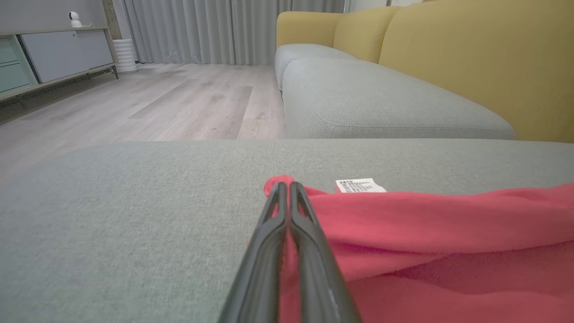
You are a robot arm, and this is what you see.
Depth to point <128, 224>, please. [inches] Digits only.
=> 7.0
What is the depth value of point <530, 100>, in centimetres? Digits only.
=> 54.7
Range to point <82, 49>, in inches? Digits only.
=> 70.5
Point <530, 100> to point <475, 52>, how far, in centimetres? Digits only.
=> 27.0
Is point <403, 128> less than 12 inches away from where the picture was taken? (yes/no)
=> no
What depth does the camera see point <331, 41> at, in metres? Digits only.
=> 2.349
